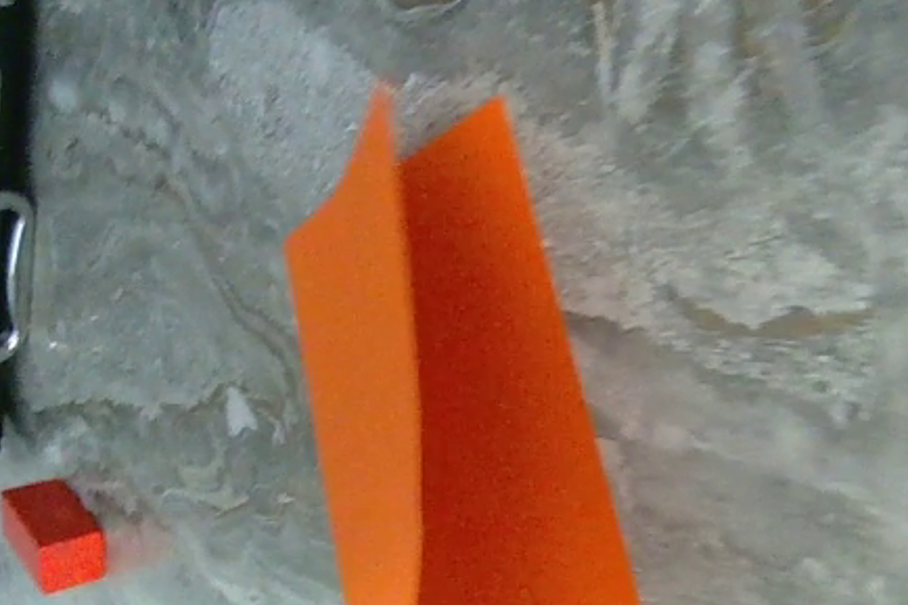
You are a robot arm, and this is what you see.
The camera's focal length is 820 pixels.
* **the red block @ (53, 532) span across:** 4.8cm
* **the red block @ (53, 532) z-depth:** 40.3cm
